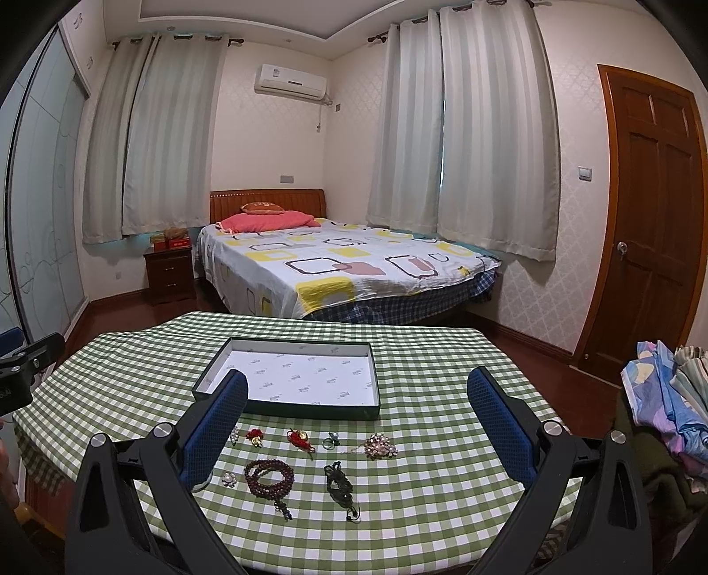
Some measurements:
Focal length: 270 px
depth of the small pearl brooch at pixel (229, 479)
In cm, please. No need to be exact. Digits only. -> 28
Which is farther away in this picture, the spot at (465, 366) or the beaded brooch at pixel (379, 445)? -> spot at (465, 366)
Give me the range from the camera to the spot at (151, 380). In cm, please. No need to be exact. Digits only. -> 44
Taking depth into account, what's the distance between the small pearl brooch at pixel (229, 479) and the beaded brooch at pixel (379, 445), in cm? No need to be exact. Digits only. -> 22
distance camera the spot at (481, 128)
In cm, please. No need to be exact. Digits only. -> 147
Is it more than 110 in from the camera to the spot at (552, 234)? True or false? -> false
